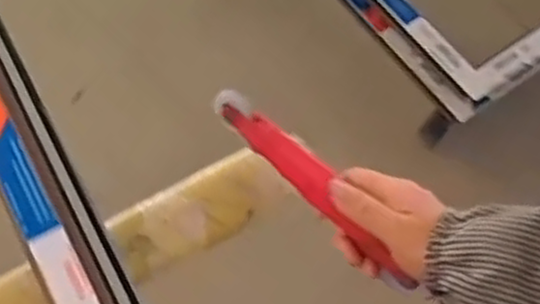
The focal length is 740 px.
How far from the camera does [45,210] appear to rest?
53.0 centimetres

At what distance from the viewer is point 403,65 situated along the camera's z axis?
1.610 m

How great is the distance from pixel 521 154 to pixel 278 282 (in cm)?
87.7

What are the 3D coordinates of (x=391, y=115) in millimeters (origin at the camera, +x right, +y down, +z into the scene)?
(292, -88, 1815)

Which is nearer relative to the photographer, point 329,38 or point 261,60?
point 329,38

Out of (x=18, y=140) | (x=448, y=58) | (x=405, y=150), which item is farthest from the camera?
(x=405, y=150)

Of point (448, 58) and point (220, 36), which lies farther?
point (220, 36)

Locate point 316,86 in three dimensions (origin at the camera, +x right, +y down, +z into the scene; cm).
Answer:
(11.8, -16.7, 190.0)

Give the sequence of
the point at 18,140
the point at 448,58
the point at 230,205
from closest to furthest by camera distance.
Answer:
1. the point at 18,140
2. the point at 230,205
3. the point at 448,58

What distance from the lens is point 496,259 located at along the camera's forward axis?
0.452 metres

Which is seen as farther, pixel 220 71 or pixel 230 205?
pixel 220 71

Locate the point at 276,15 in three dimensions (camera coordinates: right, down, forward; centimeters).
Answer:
(1.5, -33.5, 181.1)

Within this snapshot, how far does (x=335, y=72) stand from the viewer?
1.805m

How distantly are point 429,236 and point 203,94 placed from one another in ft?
5.317

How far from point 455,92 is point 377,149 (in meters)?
0.449

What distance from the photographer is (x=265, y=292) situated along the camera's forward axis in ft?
4.515

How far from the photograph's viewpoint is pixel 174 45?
6.566 feet

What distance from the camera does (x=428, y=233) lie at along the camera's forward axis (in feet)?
1.554

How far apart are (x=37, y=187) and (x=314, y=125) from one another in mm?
1507

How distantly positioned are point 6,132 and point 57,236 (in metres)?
0.097

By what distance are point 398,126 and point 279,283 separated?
2.087ft

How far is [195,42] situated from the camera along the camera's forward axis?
6.528 feet

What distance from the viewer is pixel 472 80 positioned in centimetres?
149.0
